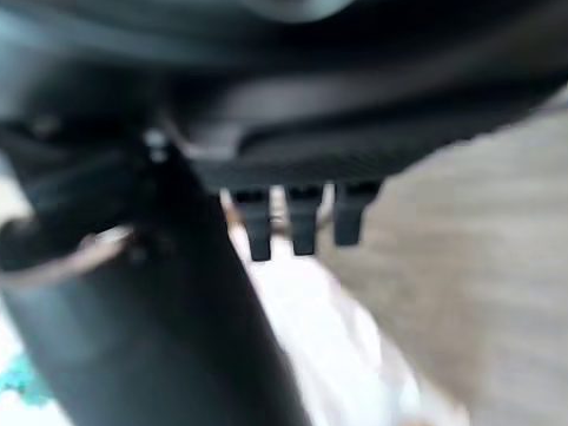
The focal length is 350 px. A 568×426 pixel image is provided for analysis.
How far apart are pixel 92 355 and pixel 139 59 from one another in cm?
4.8

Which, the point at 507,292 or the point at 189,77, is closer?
the point at 189,77

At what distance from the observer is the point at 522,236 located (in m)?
0.926

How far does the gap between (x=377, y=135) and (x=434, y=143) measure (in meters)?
0.012

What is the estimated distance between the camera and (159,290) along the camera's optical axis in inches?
2.46

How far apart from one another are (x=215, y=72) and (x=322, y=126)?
0.062 feet

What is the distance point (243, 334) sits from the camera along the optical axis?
0.245ft

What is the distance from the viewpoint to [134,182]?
0.200ft

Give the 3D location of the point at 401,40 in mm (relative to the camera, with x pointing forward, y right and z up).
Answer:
(47, 16, 23)

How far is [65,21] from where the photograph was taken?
0.046 m

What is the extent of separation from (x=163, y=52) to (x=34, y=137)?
0.026 meters

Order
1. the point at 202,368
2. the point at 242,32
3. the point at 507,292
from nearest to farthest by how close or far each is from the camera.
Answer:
the point at 242,32 < the point at 202,368 < the point at 507,292

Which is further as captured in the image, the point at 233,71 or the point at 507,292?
the point at 507,292

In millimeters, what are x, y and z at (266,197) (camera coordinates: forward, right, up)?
(135, -6, 6)

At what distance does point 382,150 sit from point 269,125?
25 millimetres

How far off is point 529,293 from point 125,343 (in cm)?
97.0

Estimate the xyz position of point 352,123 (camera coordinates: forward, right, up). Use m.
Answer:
(0.059, 0.012, 0.015)

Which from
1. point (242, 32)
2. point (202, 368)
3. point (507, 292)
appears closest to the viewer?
point (242, 32)

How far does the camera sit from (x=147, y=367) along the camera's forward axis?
0.064 meters

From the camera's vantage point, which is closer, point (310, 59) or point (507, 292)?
point (310, 59)

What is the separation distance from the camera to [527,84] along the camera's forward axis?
5.4cm

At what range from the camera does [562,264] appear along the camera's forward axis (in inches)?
32.04

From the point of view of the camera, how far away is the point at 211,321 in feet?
0.226
